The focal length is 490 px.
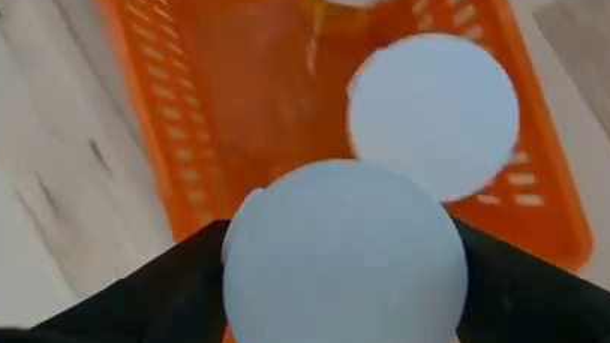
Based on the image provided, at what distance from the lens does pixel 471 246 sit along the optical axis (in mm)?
91

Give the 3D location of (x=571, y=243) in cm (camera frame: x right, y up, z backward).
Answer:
(7.6, -2.0, -14.0)

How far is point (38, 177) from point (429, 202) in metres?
0.171

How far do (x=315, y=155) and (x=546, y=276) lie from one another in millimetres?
126

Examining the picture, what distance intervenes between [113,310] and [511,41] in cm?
12.6

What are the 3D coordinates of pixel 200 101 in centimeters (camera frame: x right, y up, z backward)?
(-4.2, 2.8, -19.1)

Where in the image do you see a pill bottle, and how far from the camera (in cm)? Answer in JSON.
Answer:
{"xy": [340, 280], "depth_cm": 8.6}

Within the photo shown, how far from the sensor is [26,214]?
196 mm

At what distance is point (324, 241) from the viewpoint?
0.086 m

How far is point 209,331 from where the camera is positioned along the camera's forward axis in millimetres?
87

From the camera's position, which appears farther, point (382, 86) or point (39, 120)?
point (39, 120)

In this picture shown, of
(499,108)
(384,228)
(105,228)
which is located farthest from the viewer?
(105,228)

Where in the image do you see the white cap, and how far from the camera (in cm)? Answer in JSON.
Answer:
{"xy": [261, 256], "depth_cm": 8.6}

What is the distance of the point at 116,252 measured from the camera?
0.196m

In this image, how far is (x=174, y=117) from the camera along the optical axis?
0.518ft

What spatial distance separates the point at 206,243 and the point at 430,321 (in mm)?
43

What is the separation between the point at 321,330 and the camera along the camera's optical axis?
0.086 m

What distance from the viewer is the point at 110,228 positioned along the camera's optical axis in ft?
0.643

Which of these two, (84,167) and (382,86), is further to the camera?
(84,167)
